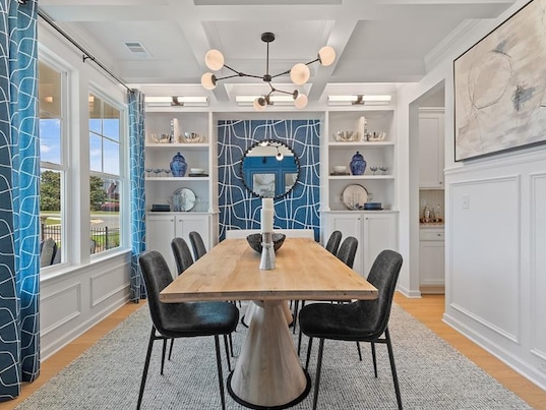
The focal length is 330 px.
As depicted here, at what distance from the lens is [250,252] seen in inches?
102

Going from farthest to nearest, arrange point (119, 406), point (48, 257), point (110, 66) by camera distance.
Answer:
point (110, 66)
point (48, 257)
point (119, 406)

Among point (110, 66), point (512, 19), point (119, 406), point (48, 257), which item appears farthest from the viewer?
point (110, 66)

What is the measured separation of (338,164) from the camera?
503 cm

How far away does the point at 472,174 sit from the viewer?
9.33 ft

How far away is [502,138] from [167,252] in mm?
3871

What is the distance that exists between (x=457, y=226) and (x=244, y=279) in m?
2.28

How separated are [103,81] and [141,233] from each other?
5.56ft

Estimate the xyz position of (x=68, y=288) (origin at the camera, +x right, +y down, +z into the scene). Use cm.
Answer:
(-170, 69, 276)

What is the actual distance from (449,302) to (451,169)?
1.26 m

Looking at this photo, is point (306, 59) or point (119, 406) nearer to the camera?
point (119, 406)

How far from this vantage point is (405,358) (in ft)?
8.01

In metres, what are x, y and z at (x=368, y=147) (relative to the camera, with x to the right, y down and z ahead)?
(1.40, -0.85, 4.93)

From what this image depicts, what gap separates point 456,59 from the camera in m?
3.01

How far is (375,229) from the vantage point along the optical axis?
450 centimetres

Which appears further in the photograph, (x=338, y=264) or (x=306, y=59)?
(x=306, y=59)

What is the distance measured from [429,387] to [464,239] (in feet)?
4.62

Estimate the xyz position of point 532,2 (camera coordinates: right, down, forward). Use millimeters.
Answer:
(1622, -1266, 2120)

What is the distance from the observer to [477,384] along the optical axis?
83.5 inches

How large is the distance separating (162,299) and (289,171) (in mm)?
3687

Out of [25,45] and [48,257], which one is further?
[48,257]

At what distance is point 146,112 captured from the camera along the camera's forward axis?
464 centimetres

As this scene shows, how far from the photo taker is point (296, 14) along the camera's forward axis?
2421 millimetres
